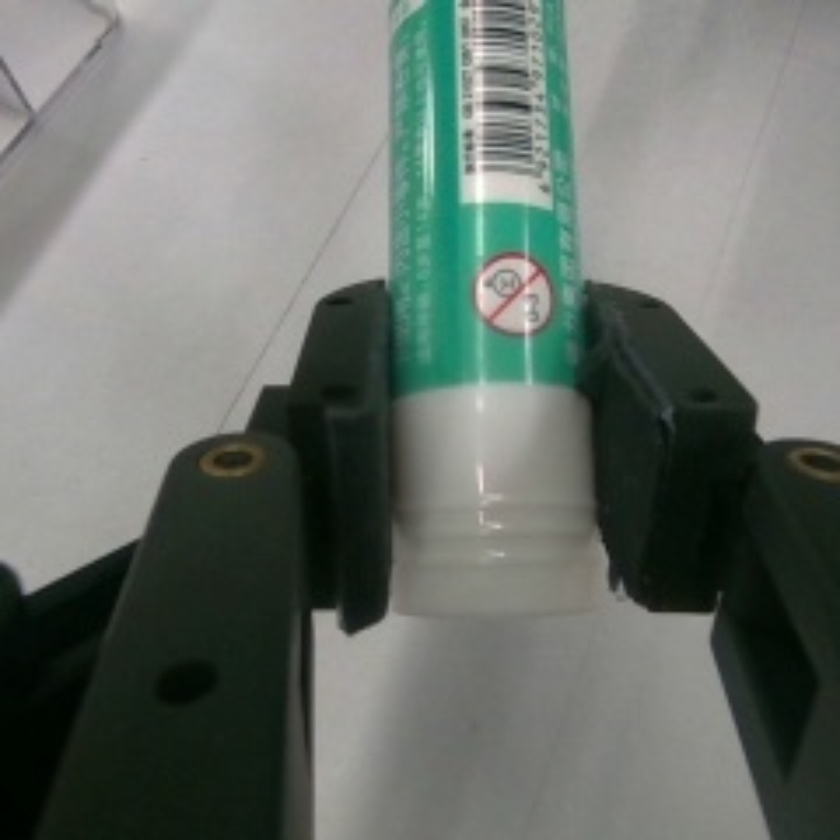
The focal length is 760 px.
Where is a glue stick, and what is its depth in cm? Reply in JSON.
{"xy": [491, 463], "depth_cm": 7.6}
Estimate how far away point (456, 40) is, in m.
0.09
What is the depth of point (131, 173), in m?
0.19
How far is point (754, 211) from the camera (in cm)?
19.9
